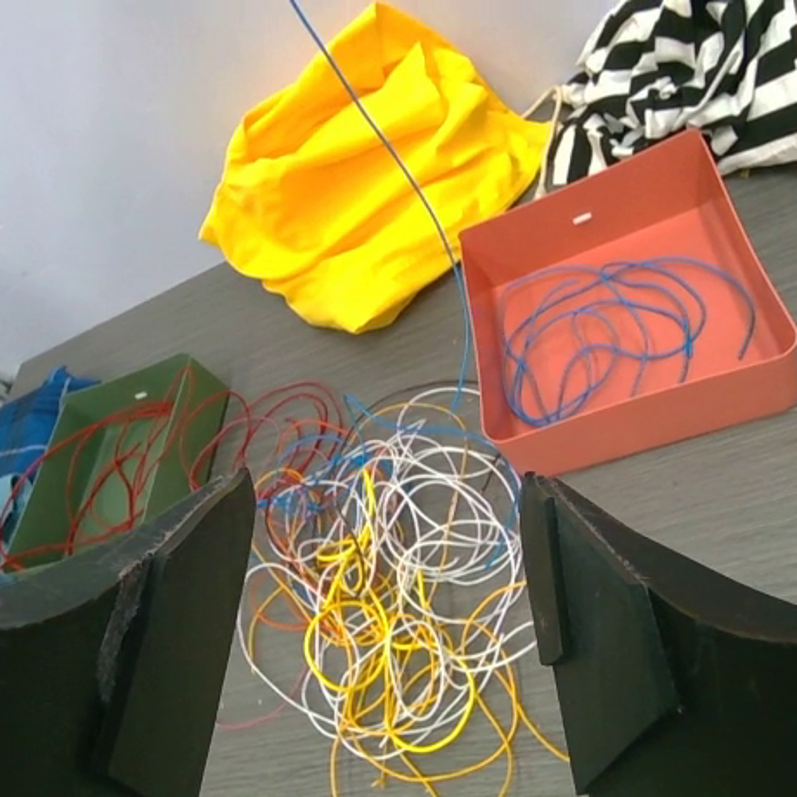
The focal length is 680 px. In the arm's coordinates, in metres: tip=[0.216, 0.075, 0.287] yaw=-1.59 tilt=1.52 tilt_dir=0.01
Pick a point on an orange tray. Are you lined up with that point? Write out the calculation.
Orange tray: pixel (660, 203)
Spot straight below the gripper: (669, 731)
Gap right in the picture: about 0.077 m
Gap up in the picture: about 0.355 m
Picture right, in the arm's axes = (cos(yaw), sin(yaw)) = (cos(-1.59), sin(-1.59)) = (-0.019, -1.000)
Picture up, in the arm's axes = (-sin(yaw), cos(yaw)) = (1.000, -0.019)
Move = gap right * picture right + gap up * picture up = 0.077 * (-0.019, -1.000) + 0.355 * (1.000, -0.019) = (0.354, -0.084) m
New position = tip + move = (0.216, 0.075) + (0.354, -0.084) = (0.570, -0.009) m
Length of the move = sqrt(0.354^2 + (-0.084)^2) = 0.364 m
Lined up (within 0.02 m)? 0.364 >= 0.02, so no
